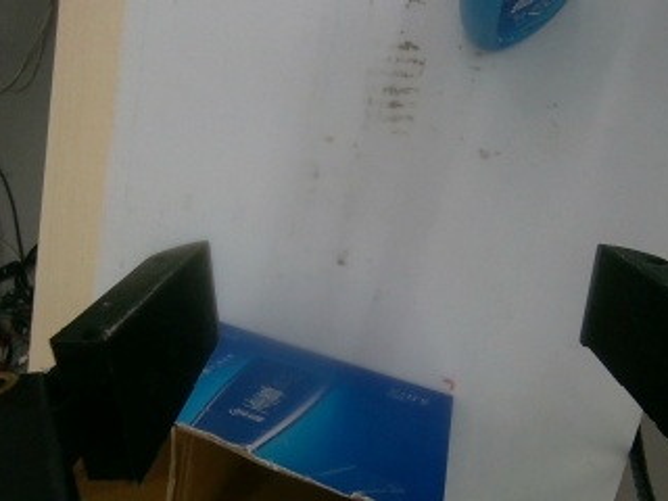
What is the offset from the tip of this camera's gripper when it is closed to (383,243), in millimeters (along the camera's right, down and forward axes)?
(26, -14, 263)

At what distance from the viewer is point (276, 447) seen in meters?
0.25

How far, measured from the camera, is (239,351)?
1.216ft

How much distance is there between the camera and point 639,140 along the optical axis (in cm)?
31.4

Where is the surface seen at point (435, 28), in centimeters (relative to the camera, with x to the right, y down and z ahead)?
(7.8, -17.2, 34.6)

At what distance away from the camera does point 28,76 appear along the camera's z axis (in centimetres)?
130.6

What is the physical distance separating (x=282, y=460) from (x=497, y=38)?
0.30m

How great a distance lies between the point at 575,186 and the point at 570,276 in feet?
0.22

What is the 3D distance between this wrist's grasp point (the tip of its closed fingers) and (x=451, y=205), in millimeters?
260

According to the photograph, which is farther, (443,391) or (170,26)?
(170,26)

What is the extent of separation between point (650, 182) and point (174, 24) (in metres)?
0.41

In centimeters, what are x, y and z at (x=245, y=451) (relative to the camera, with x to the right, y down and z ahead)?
(-4.7, 10.8, 24.5)

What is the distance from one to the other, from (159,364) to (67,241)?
1.574 feet

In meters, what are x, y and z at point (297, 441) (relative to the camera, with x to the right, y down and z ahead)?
(-0.021, 0.111, 0.263)

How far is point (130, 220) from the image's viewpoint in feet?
1.47

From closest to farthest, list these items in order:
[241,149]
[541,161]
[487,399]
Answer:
[541,161]
[487,399]
[241,149]

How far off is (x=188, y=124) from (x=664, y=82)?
1.248 feet

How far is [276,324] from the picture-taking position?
16.24 inches

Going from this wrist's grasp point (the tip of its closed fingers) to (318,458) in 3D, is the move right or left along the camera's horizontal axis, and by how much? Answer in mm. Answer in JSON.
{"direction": "left", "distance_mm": 24}

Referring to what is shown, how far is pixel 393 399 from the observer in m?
0.35

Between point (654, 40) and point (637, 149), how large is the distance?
0.07m

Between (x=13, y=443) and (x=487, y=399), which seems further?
(x=487, y=399)

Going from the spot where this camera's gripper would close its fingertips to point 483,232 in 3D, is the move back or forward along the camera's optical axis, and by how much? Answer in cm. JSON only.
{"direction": "forward", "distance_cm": 23.9}

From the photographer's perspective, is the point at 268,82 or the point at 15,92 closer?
the point at 268,82

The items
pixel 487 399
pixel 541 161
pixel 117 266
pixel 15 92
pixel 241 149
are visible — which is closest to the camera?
pixel 541 161

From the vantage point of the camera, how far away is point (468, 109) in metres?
0.34

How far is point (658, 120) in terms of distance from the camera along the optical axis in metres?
0.31
